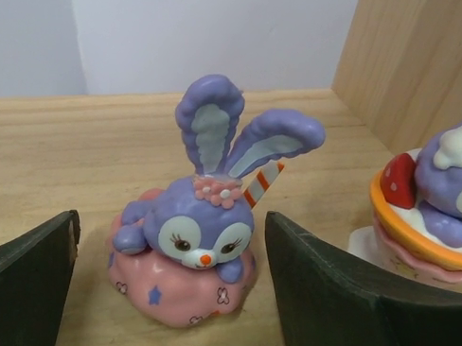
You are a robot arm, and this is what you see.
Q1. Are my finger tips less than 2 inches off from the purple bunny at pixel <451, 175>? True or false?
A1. false

